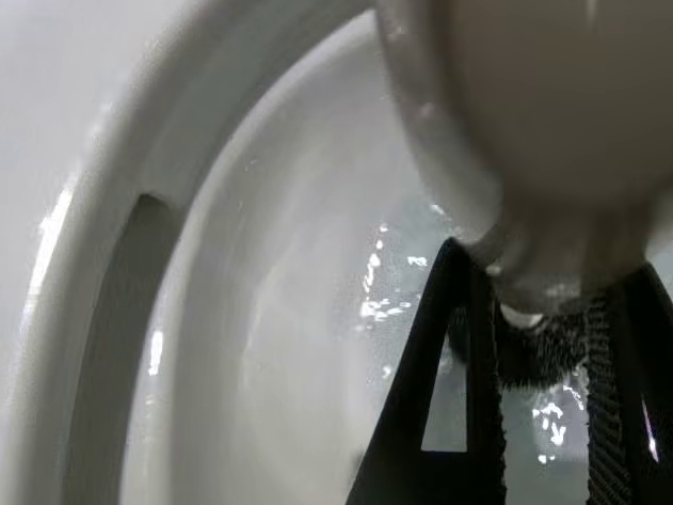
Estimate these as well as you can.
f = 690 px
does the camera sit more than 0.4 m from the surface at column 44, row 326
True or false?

False.

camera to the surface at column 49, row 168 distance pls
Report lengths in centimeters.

It's roughly 21.4 cm from the lens.

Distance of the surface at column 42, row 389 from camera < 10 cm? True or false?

False.

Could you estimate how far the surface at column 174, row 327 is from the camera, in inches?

10.5 in, roughly.

